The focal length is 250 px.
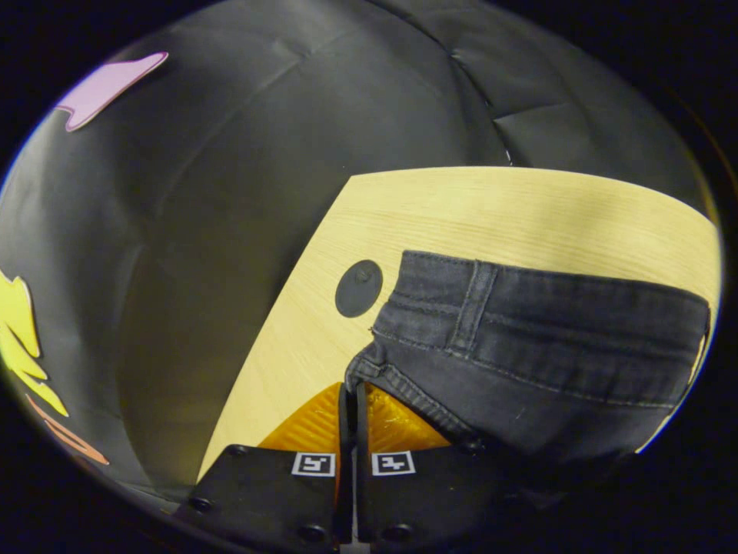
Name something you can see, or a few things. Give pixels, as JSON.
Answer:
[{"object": "waistband", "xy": [549, 324]}, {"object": "light wooden table", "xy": [510, 208]}]

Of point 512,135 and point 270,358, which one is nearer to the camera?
point 270,358

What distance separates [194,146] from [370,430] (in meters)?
0.34

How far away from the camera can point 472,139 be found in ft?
1.28

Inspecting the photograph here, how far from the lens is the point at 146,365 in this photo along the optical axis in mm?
209

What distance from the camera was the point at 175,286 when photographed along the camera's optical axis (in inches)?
9.14

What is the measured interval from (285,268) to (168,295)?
6.47 inches

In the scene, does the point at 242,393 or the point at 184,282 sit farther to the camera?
the point at 242,393

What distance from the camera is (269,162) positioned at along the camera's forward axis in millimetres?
266

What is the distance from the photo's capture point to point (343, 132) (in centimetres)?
29.8

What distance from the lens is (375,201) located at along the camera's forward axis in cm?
28.2

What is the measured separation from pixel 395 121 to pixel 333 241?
24.5 centimetres

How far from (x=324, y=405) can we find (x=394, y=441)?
0.146 feet

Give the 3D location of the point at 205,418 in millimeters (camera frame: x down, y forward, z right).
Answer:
(275, 292, -275)

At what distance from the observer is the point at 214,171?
0.23 m

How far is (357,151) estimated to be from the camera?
0.32 meters

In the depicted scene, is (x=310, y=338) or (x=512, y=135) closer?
(x=310, y=338)

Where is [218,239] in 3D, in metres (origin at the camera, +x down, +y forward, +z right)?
(-0.053, 0.257, -0.179)
